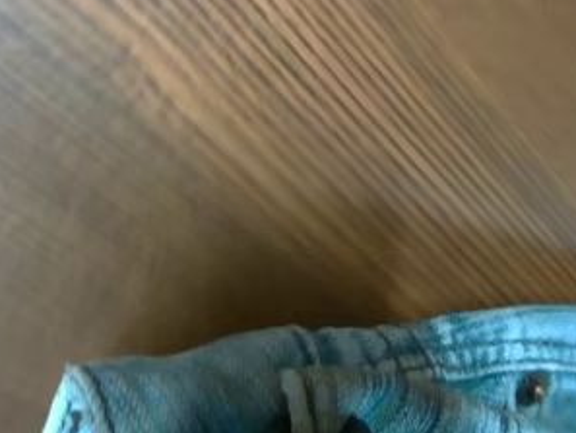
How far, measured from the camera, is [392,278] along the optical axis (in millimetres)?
152

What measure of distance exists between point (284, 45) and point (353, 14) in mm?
18

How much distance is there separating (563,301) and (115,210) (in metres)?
0.12

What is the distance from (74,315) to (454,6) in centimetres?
10.8

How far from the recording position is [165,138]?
0.427 feet

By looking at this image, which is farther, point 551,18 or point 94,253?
point 551,18

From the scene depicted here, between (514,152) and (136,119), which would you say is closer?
(136,119)

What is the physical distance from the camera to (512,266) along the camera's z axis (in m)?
0.16

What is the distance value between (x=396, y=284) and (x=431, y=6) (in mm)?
65

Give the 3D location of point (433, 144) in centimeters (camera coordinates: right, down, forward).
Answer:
(3.5, -1.7, 14.9)

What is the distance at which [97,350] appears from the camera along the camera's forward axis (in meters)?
0.13

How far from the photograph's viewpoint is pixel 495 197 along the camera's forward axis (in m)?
0.16

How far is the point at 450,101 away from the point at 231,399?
0.09 m

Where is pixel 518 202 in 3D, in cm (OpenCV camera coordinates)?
(6.0, -0.3, 15.9)

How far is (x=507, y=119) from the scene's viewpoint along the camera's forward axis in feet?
0.51

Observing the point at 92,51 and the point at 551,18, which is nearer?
the point at 92,51

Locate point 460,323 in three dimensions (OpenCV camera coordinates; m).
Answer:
(0.043, 0.027, 0.155)

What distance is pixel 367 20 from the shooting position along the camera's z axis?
0.14m

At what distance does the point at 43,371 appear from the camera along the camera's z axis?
0.13 meters

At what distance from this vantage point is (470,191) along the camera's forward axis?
0.15 metres

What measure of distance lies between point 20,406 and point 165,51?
0.255ft
